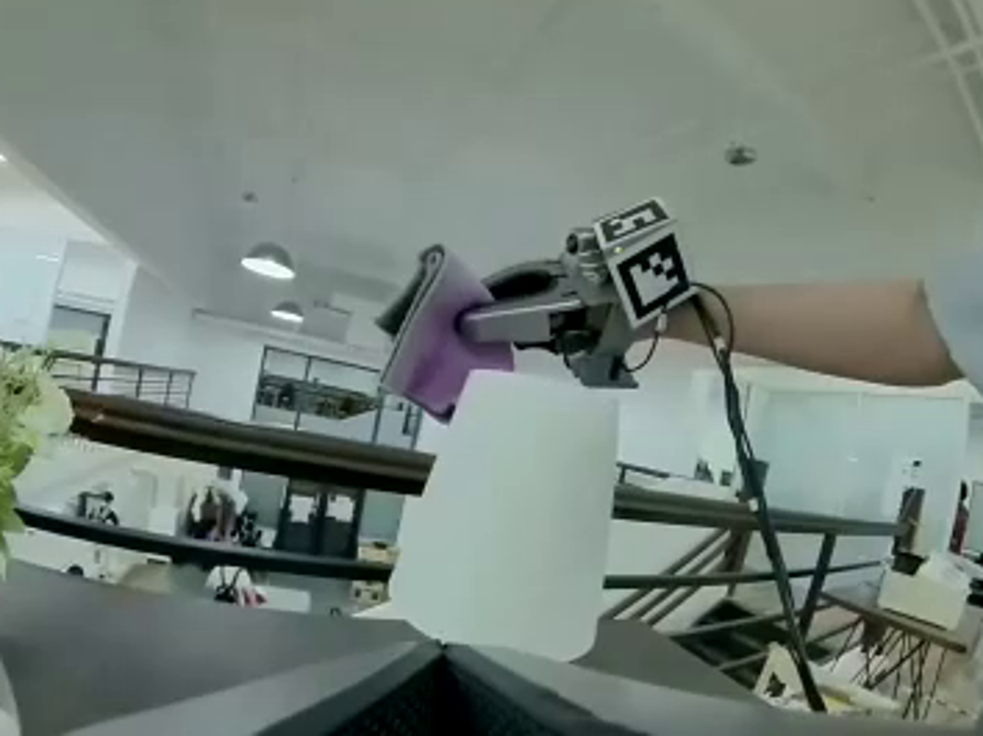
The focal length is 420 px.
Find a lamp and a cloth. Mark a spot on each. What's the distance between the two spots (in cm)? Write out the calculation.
Lamp: at (509, 509), depth ≈ 24.5 cm
Cloth: at (442, 345), depth ≈ 34.3 cm
Difference in the image plane ≈ 12.5 cm
Depth difference = 34.3 − 24.5 = 9.8 cm
Distance = √(difference in the image plane² + depth difference²) = √(12.5² + 9.8²) = 15.9 cm
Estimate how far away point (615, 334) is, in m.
0.322
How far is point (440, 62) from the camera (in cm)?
233.6
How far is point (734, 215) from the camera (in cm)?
313.6
